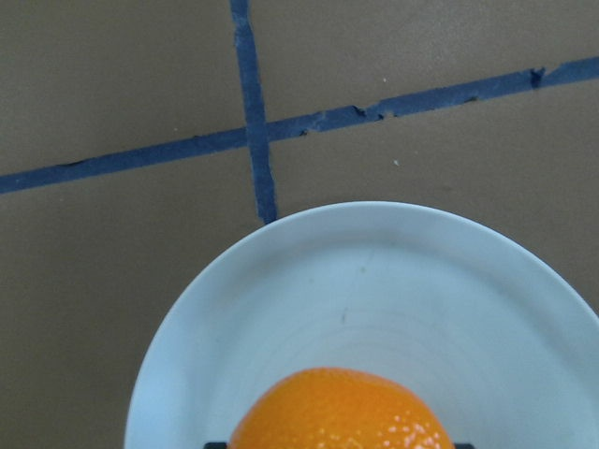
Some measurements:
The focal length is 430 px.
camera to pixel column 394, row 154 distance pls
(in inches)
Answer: Somewhere near 7.7 inches.
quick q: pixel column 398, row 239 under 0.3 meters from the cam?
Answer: Yes
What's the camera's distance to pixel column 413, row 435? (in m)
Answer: Looks like 0.132 meters.
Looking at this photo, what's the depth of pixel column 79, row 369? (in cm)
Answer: 19.9 centimeters, roughly.
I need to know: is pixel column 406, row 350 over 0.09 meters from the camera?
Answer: Yes
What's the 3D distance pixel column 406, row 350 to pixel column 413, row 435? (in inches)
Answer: roughly 1.8 inches
